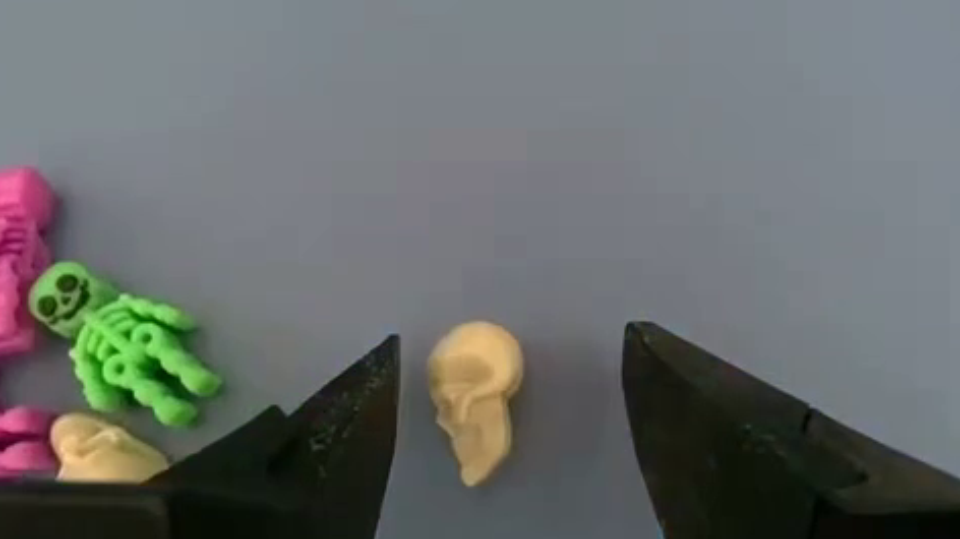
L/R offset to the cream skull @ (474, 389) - Left by 0.004 metres.
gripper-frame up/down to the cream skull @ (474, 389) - Down by 0.002 metres.
